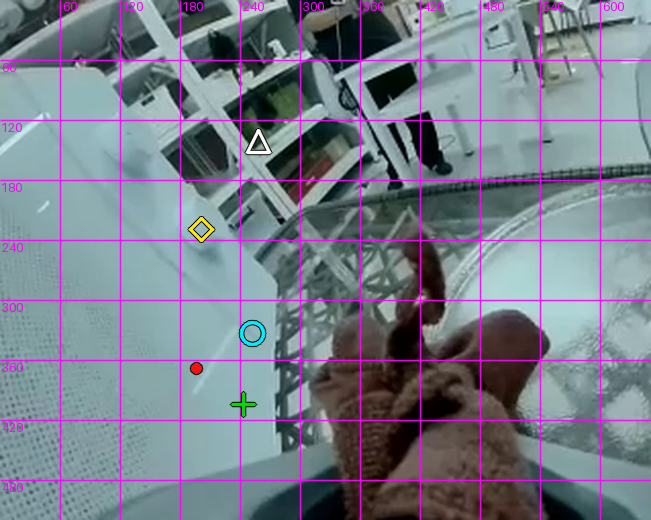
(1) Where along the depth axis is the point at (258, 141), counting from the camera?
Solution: 217.3 cm
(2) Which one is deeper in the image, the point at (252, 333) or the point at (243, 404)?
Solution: the point at (252, 333)
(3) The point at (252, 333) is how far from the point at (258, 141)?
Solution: 217.9 cm
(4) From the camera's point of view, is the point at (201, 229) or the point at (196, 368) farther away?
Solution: the point at (201, 229)
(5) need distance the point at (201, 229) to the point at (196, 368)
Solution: 10.2 cm
